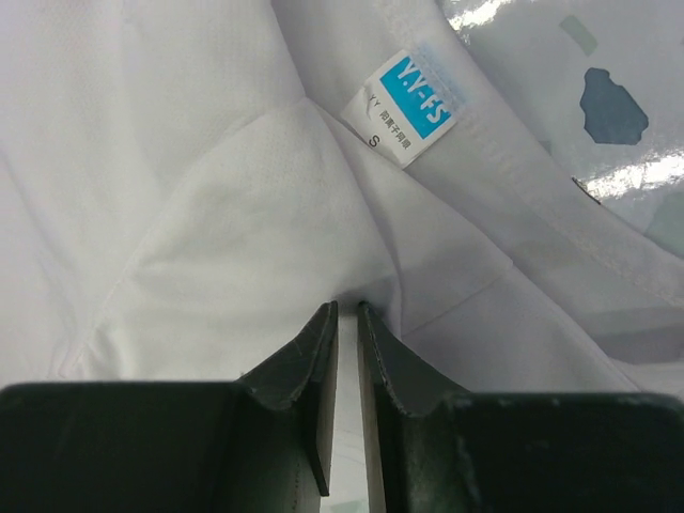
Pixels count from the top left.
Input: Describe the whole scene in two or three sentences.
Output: White fabric, apparently a garment, fills most of the view, with a blue and white label reading "Y.Y-FS" and a letter S sewn near its edge. Two dark gripper fingers reach in from the bottom, their tips close together over the cloth. A shiny pale surface with grey patches shows at the upper right.
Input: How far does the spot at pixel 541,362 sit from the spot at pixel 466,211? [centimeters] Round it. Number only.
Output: 6
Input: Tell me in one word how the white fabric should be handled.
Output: Gently
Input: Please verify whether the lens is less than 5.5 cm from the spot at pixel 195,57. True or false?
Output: False
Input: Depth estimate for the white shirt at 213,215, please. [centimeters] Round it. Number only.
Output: 15
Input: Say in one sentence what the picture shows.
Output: The picture shows a dark two-fingered gripper over a piece of white clothing with a blue and white label, lying on a glossy patterned surface.
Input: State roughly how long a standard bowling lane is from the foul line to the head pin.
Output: It is about 60 feet, or roughly 18 metres, long.
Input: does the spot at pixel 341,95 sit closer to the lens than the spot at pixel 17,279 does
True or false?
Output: True
